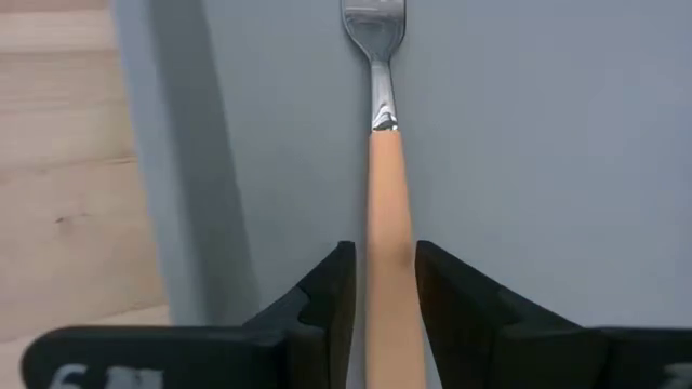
- The fork: how far in front of the fingers, along the direction the hand points? Reply in plain English.
- Projected onto the approach axis, the distance from the fingertips to the fork comes to 3.6 centimeters.
- left/right distance from the fingertips to the fork
Reply in plain English.
- The arm's lateral step to align the jaws with the fork is 0.2 centimeters to the left.
